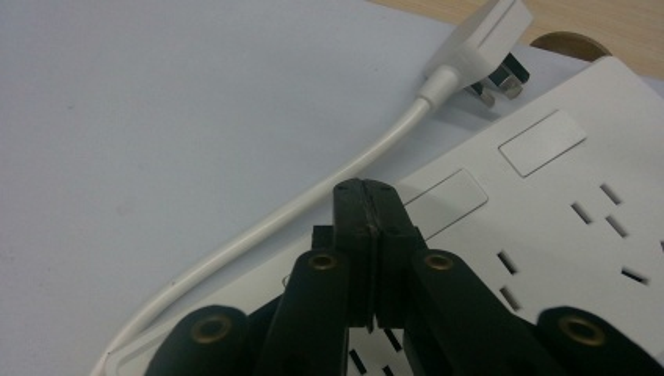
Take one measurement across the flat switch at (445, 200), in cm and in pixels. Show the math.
Actual span ≈ 1.3 cm
Opposite edges: (436, 186), (457, 219)
Span in pixels = √((457 − 436)² + (219 − 186)²) = 39 px
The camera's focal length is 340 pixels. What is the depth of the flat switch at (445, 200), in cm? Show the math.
Depth = focal length × actual span ÷ span in pixels = 340 × 1.3 ÷ 39 = 11.3 cm
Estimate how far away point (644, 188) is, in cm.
11.3
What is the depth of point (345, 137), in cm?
15.3
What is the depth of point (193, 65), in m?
0.171
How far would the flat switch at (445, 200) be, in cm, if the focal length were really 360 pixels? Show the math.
Depth = focal length × actual span ÷ span in pixels = 360 × 1.3 ÷ 39 = 12.0 cm
